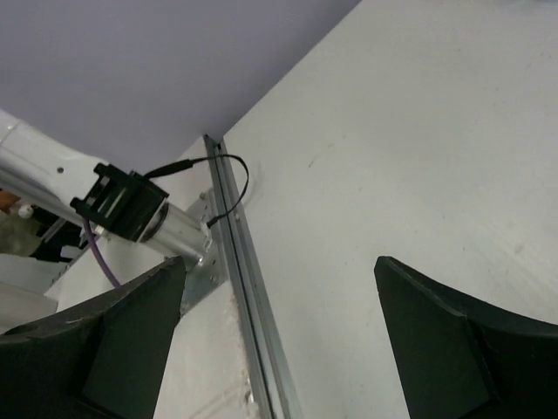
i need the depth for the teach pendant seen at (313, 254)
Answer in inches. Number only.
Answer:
No teach pendant visible
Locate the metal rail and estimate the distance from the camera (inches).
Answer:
(249, 278), 15.8 inches
